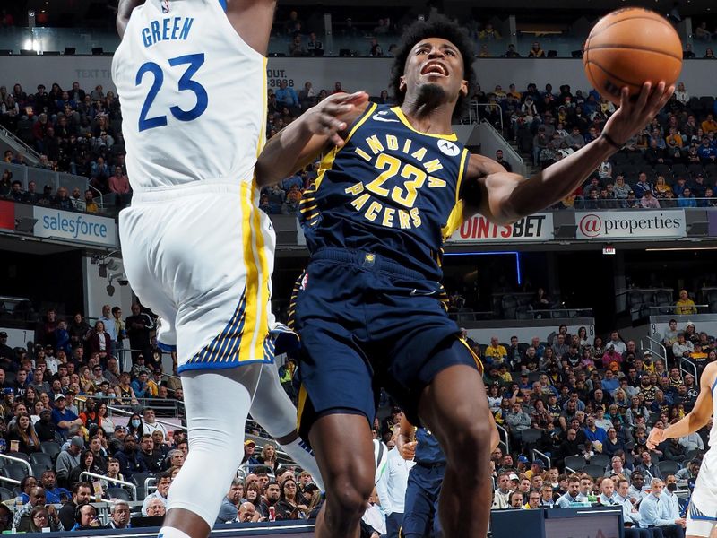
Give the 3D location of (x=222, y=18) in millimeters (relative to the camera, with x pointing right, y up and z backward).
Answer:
(-490, 905, -3574)

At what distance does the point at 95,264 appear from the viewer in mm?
22953

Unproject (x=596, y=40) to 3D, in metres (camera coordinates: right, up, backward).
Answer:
(0.92, 0.88, -3.82)

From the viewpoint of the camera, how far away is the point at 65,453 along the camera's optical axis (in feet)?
40.1

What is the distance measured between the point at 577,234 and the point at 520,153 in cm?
327

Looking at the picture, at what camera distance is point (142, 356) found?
18.9 meters

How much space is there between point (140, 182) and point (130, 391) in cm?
1354

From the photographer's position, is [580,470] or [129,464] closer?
[129,464]

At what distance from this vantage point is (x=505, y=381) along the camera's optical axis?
837 inches

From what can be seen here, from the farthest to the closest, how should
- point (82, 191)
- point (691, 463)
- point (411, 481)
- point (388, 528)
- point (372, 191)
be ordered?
point (82, 191), point (691, 463), point (388, 528), point (411, 481), point (372, 191)

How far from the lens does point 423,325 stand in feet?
12.8

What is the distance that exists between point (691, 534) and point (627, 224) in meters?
18.5

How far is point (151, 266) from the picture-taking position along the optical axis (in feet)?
11.3

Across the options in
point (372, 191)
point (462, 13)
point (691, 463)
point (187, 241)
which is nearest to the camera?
point (187, 241)

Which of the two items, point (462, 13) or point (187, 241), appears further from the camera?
point (462, 13)

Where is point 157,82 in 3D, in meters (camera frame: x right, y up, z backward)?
(-0.72, 0.66, -3.53)

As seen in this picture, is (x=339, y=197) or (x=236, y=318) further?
(x=339, y=197)

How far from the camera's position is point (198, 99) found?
11.4 feet

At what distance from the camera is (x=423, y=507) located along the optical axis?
7570 mm

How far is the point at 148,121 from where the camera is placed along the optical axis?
352 cm

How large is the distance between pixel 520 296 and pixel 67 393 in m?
15.5

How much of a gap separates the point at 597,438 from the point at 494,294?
8.86 m

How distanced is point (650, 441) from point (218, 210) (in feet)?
16.6
